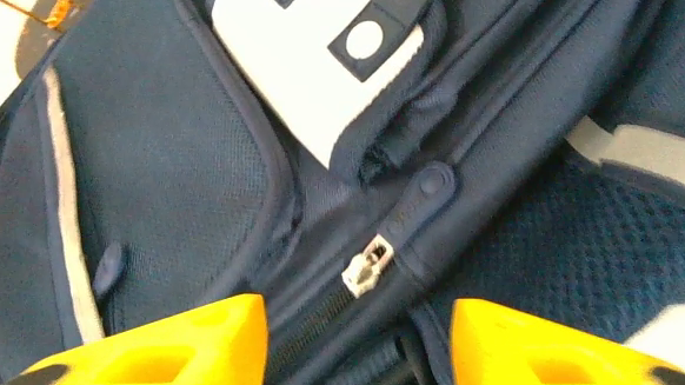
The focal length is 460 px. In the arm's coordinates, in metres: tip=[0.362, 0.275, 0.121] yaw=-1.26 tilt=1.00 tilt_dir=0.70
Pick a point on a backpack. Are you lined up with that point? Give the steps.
Backpack: at (317, 112)
Where the gripper would land if it went straight down: (445, 336)
Gap right in the picture ~ -0.033 m
Gap up in the picture ~ 0.073 m
Picture right, in the arm's axes = (cos(yaw), sin(yaw)) = (cos(-1.26), sin(-1.26)) = (0.306, -0.952)
Picture up, in the arm's axes = (-sin(yaw), cos(yaw)) = (0.952, 0.306)
Move = gap right * picture right + gap up * picture up = -0.033 * (0.306, -0.952) + 0.073 * (0.952, 0.306) = (0.059, 0.054) m
Goal = tip + move = (0.362, 0.275) + (0.059, 0.054) = (0.421, 0.329) m
Distance to move = sqrt(0.059**2 + 0.054**2) = 0.080 m
Lined up (within 0.02 m)? 0.080 >= 0.02, so no
